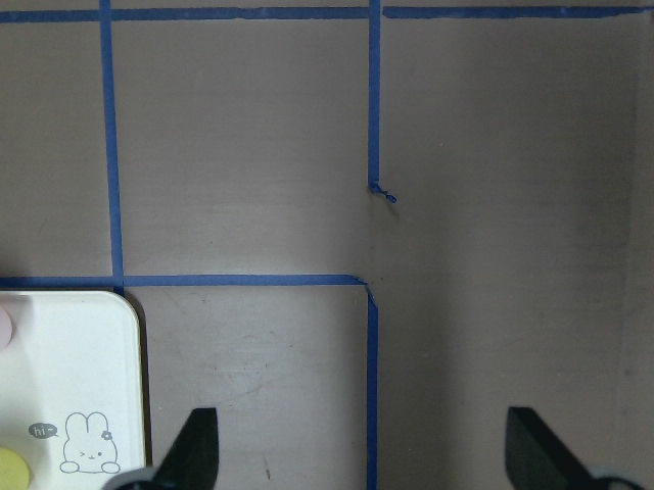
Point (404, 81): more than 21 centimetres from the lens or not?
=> Yes
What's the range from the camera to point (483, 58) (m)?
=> The camera sees point (483, 58) at a depth of 0.423 metres.
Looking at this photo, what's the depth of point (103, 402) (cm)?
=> The distance from the camera to point (103, 402) is 45.7 centimetres.
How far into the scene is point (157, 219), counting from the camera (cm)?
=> The camera is separated from point (157, 219) by 43.9 centimetres.
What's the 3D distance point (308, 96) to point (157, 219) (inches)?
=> The distance of point (308, 96) from point (157, 219) is about 7.0 inches.
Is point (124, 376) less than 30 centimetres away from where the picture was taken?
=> No
